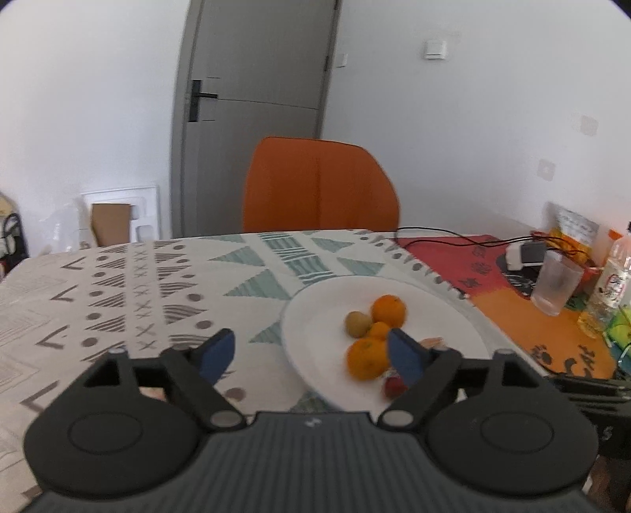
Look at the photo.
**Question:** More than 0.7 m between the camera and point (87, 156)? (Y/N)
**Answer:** Y

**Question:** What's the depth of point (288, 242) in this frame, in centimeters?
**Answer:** 49.1

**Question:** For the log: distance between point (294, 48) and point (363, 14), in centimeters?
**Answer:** 45.7

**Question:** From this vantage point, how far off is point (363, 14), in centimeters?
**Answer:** 114.5

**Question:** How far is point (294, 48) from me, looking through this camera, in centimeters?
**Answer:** 136.3

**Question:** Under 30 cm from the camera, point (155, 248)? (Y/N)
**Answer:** N

